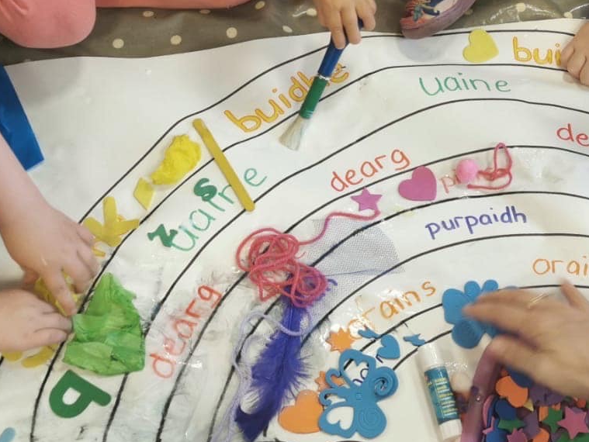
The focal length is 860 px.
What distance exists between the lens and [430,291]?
78 cm

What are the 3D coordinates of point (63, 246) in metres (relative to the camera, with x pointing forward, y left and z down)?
(0.79, 0.20, 0.02)

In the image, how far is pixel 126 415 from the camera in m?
0.77

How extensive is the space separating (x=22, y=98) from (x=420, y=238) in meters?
0.41

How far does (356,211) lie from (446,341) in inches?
5.8

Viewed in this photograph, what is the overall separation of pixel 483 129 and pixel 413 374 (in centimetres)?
25

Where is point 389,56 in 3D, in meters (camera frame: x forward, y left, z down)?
(0.86, -0.10, -0.17)

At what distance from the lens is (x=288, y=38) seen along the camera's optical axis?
34.7 inches

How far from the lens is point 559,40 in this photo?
86 centimetres

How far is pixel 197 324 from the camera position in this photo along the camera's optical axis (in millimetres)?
793

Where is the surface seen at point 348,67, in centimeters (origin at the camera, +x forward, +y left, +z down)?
(86, -5, -16)

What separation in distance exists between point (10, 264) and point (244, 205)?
0.21 m

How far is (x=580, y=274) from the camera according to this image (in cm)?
77

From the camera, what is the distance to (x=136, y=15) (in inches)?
35.8

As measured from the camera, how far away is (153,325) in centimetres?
80

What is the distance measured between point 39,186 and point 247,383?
0.90 feet

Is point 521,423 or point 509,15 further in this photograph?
point 509,15

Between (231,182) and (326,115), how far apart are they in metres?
0.11

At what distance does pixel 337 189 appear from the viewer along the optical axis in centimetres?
82
